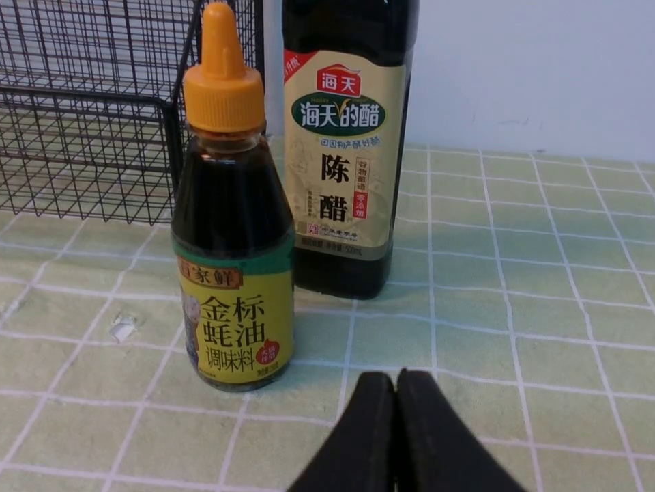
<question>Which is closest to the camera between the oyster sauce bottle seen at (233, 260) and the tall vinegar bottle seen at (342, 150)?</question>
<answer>oyster sauce bottle</answer>
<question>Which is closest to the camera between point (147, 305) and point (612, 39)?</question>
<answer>point (147, 305)</answer>
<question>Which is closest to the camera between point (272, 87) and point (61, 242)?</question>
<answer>point (61, 242)</answer>
